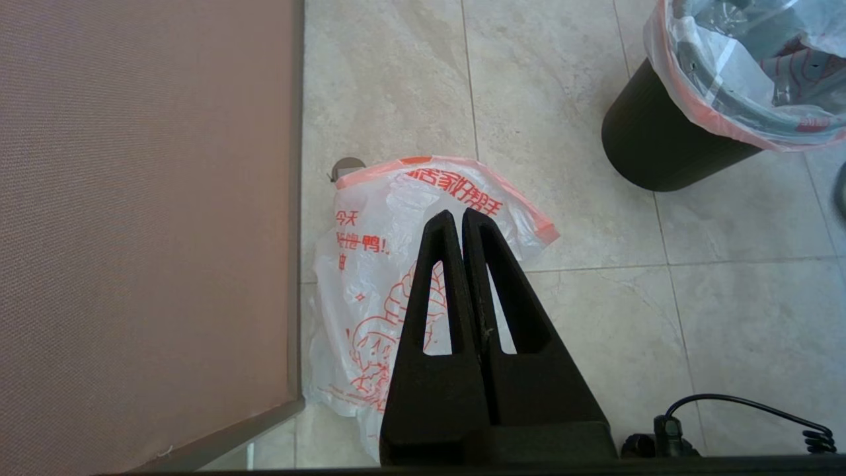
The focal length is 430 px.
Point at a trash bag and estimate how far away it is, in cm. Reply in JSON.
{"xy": [398, 192], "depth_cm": 50.0}
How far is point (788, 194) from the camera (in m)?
0.76
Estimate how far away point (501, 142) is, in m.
0.76
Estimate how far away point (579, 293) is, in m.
0.70
